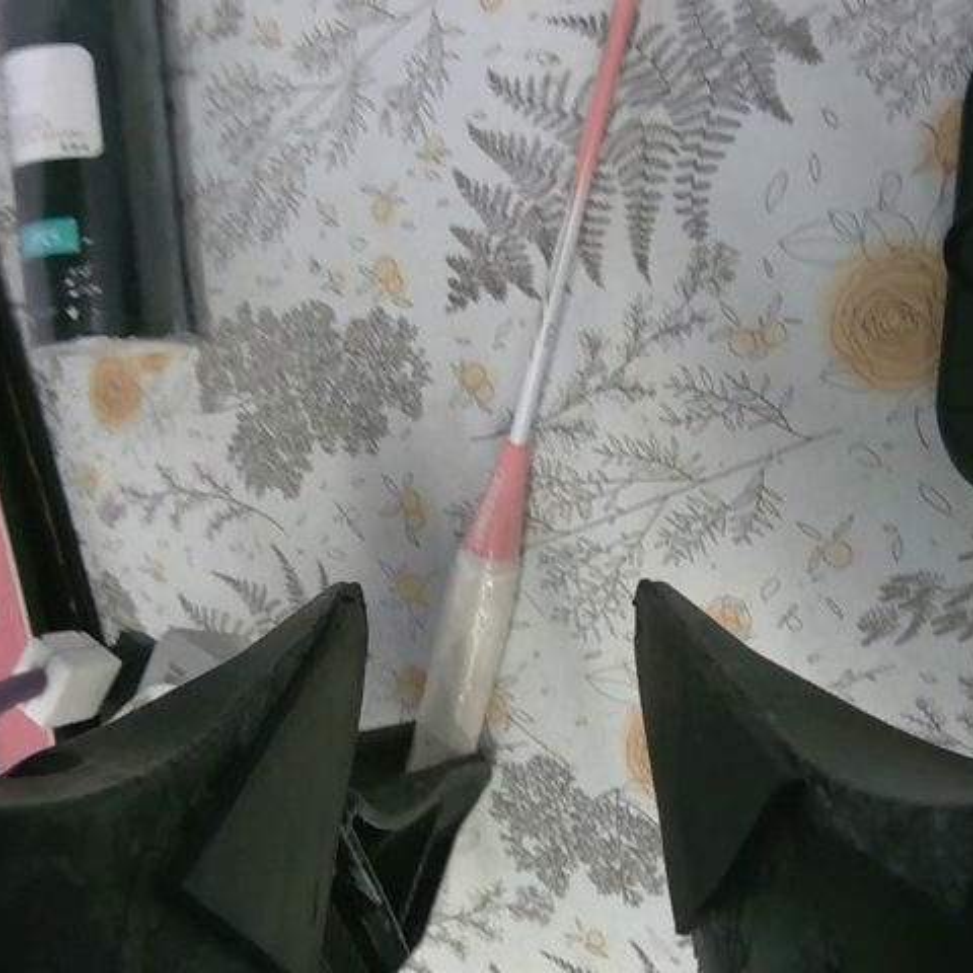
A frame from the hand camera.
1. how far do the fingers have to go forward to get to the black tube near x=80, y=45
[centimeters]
28.5cm.
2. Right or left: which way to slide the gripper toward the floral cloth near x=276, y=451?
Left.
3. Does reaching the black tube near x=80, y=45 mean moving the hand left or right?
Left.
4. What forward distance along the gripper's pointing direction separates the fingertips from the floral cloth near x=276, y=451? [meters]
0.191m.
